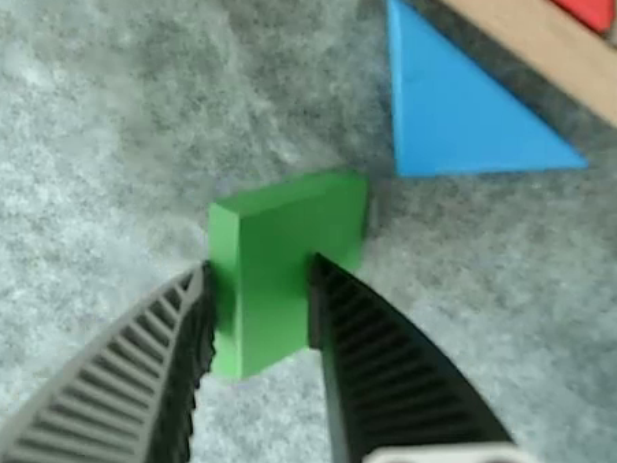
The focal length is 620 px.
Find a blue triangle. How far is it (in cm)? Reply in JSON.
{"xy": [460, 123], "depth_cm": 12.1}
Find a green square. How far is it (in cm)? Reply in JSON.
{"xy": [268, 230], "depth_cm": 11.7}
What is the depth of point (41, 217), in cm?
13.8
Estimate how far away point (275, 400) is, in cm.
14.7
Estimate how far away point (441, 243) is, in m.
0.131
